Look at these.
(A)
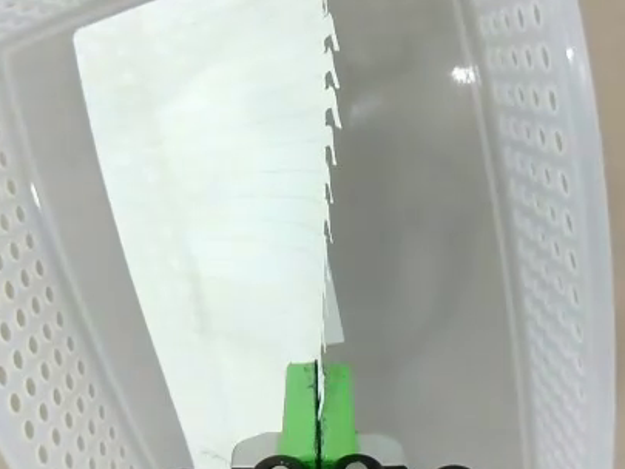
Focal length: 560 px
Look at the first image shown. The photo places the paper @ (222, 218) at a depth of 21.7 centimetres.
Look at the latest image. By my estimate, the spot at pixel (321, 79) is 19.9 centimetres from the camera.
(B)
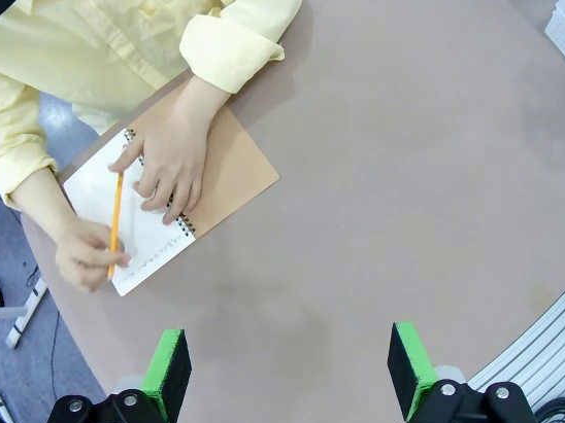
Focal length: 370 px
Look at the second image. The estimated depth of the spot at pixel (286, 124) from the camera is 49.7 centimetres.
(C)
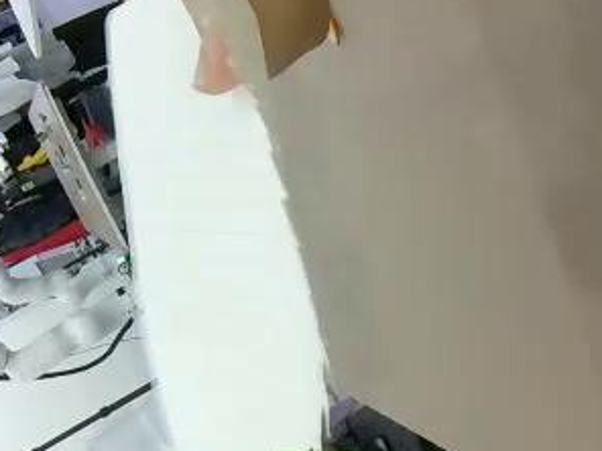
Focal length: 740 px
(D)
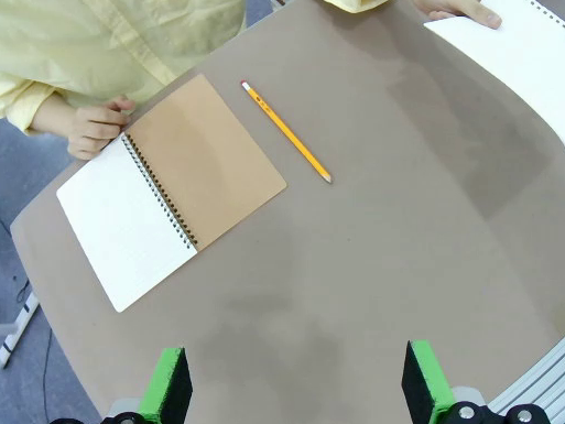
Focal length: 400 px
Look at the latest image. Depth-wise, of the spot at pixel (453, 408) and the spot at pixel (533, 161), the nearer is the spot at pixel (453, 408).
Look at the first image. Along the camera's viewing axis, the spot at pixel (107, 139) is 21.0 centimetres out.
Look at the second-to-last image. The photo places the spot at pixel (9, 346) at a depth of 235.1 centimetres.
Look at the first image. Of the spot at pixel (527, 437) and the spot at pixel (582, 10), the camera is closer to the spot at pixel (582, 10).
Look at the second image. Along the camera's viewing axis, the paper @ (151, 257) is 49.4 centimetres out.
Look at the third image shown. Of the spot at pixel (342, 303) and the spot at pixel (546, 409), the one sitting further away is the spot at pixel (342, 303).
